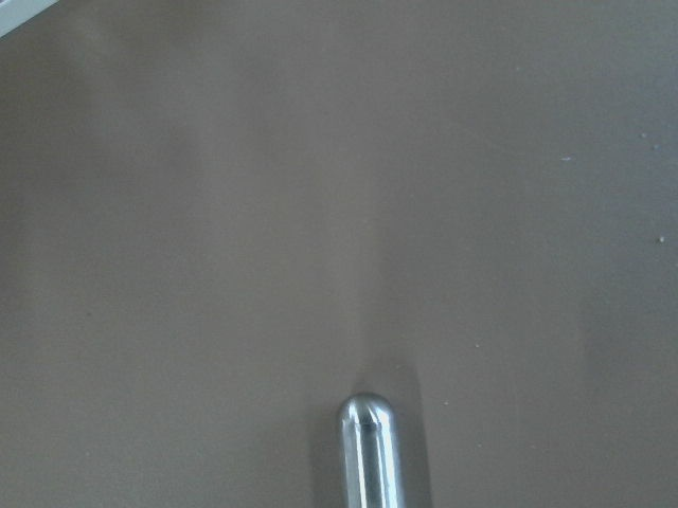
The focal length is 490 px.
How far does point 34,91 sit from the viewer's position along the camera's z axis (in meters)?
0.221

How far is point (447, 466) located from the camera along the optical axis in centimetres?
20.4

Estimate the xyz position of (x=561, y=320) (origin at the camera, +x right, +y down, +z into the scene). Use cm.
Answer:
(9.1, 2.6, 20.1)

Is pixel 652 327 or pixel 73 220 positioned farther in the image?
pixel 73 220

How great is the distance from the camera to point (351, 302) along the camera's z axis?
208 mm

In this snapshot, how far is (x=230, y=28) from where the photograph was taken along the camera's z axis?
0.214m

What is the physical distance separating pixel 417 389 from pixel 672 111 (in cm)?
15.4

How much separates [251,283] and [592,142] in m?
0.153

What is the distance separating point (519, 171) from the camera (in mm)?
203

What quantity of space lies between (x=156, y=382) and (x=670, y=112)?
24.2cm

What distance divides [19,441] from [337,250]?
16.6 centimetres

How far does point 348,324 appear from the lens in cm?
20.8

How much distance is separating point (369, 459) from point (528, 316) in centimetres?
8.6

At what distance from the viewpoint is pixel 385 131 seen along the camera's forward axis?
0.208 meters

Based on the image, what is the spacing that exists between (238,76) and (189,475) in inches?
6.84

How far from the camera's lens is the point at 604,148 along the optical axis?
20.1cm

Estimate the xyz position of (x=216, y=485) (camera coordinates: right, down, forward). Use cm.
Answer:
(-5.3, 9.8, 21.1)

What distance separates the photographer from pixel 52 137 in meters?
0.220

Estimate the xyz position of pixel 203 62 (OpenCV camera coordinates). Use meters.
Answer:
(-0.059, -0.085, 0.215)
